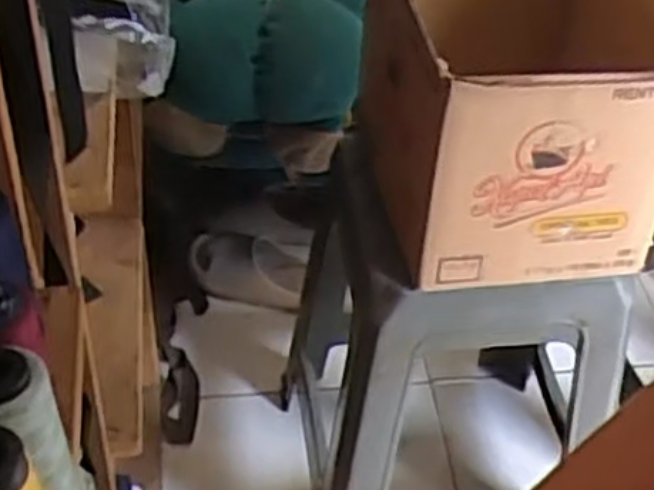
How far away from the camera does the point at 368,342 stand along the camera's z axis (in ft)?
3.12

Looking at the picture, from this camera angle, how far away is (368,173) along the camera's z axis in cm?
102.1

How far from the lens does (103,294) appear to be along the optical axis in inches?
41.39

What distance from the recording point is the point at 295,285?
1.50 m

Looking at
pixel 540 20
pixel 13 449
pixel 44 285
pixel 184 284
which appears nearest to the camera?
pixel 13 449

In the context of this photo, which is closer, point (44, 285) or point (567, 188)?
point (44, 285)

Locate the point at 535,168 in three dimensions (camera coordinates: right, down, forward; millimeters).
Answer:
(172, -63, 806)

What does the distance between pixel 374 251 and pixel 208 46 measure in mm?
451

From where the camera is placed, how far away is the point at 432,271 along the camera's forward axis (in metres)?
0.87

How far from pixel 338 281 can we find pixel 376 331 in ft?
1.33

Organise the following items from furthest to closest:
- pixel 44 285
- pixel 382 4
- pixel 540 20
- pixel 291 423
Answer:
pixel 291 423, pixel 540 20, pixel 382 4, pixel 44 285

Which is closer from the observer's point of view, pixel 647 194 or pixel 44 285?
pixel 44 285

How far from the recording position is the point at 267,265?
1.51 metres

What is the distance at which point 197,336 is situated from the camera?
143.2cm

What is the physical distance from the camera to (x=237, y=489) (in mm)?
1281

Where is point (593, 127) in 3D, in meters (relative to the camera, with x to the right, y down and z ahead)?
(0.215, -0.095, 0.786)

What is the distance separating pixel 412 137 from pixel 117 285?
379 mm

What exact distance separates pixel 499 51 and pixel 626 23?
0.14 metres

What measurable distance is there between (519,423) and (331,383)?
275 millimetres

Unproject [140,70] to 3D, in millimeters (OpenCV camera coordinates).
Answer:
(-147, -138, 790)

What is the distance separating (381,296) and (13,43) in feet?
1.47

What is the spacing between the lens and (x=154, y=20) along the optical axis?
0.80 metres

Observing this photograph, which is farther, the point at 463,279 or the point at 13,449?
the point at 463,279
